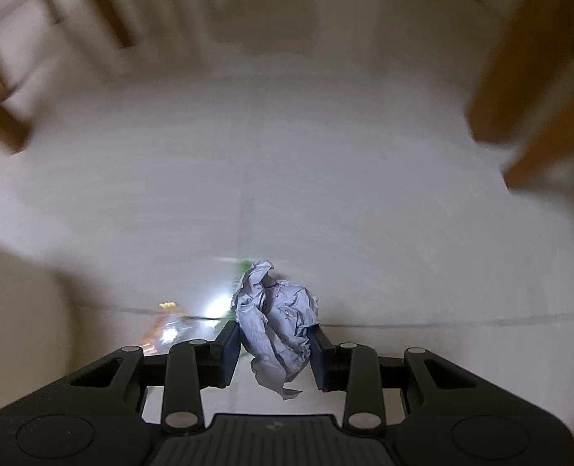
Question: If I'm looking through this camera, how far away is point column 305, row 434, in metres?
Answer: 0.050m

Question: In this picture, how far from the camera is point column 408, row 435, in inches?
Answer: 1.9in

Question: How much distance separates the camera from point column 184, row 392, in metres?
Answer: 0.065m

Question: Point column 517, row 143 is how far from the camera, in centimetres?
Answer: 24.2cm

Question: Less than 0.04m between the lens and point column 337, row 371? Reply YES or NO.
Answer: NO

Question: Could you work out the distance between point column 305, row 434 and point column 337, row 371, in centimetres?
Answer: 4.6cm

